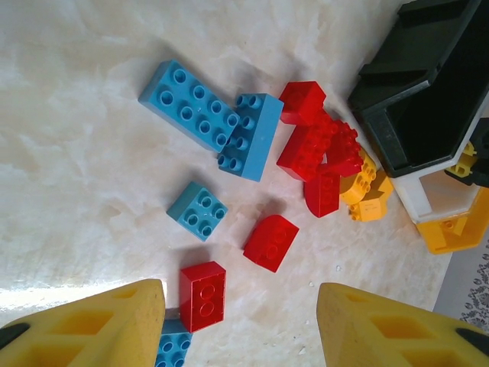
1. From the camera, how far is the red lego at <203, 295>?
0.239 m
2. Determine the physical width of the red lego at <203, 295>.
0.036 m
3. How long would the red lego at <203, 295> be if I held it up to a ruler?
0.053 m
